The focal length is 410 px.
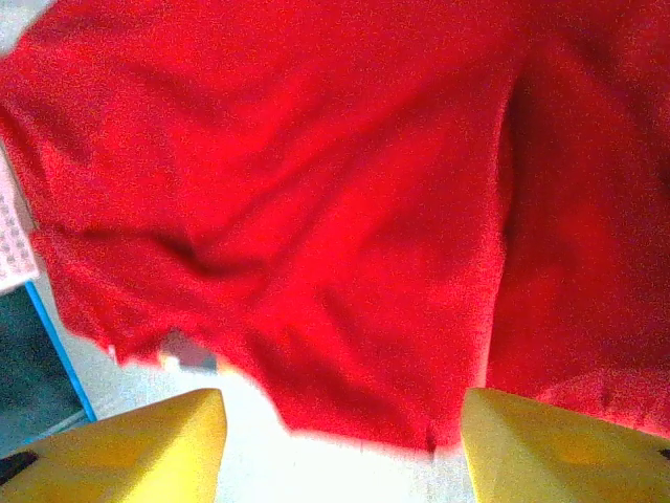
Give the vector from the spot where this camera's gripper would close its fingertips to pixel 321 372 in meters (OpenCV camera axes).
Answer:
(-0.009, 0.030, 0.133)

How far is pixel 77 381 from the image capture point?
751 millimetres

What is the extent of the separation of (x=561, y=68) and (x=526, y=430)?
106 mm

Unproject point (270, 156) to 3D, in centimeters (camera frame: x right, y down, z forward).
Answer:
(-3.3, -4.9, 20.2)

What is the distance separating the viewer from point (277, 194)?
20.5 cm

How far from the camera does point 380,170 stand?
0.551 ft

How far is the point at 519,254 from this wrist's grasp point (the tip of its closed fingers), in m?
0.09

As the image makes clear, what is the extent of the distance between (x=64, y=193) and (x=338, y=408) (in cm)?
32.1

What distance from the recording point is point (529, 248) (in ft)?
0.47

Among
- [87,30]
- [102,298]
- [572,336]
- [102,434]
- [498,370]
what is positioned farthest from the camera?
[102,298]

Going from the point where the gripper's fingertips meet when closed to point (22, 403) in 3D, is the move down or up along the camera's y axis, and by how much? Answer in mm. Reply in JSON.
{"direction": "down", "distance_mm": 229}

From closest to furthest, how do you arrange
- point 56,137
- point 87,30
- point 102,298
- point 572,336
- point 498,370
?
point 572,336 < point 498,370 < point 87,30 < point 56,137 < point 102,298

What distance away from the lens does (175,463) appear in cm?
6.8

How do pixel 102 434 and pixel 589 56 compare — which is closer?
pixel 102 434

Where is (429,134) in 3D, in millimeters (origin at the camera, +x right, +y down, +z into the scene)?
(35, -45, 153)

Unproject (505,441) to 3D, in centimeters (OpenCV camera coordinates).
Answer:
(2.9, 3.2, 7.0)

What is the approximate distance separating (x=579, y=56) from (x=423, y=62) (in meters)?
0.05

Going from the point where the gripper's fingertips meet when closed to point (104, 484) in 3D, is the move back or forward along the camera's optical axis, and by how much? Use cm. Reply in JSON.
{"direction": "back", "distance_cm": 3.6}

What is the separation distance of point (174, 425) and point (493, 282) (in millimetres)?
121

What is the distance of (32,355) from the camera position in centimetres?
73.4

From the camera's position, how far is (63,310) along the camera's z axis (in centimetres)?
49.3

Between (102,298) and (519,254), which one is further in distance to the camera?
(102,298)

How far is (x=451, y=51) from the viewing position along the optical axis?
13.9 centimetres

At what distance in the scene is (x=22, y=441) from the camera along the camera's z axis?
71.9 centimetres

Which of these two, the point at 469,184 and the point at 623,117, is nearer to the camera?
the point at 623,117

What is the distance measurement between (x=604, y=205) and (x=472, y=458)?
8.9 centimetres

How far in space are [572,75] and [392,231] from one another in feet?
0.28
